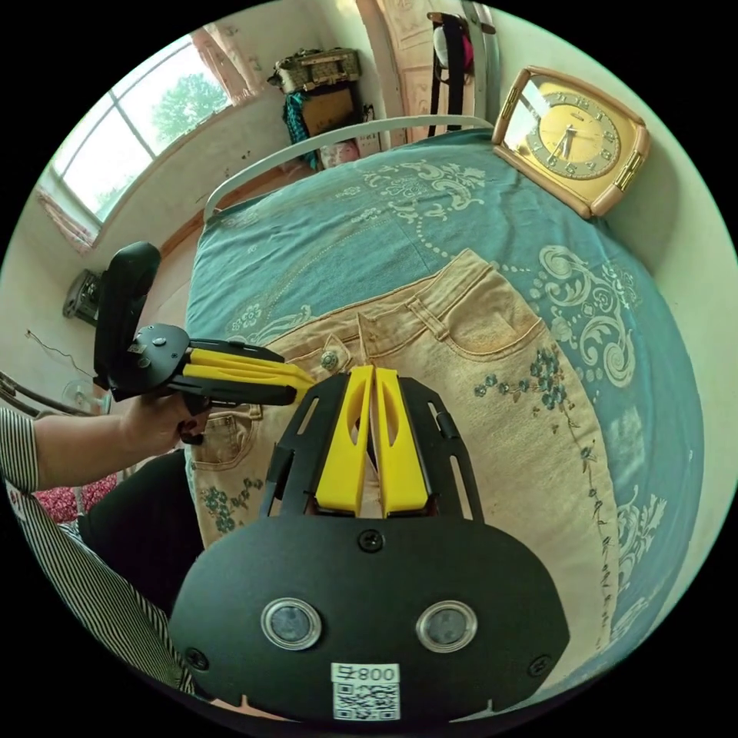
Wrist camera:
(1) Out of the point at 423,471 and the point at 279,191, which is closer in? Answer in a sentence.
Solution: The point at 423,471 is nearer.
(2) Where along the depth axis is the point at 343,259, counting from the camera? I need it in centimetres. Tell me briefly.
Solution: Maybe 28 cm.
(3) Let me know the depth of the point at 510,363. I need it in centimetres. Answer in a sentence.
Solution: It's 19 cm away.
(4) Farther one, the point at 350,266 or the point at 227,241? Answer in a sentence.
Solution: The farther one is the point at 227,241.
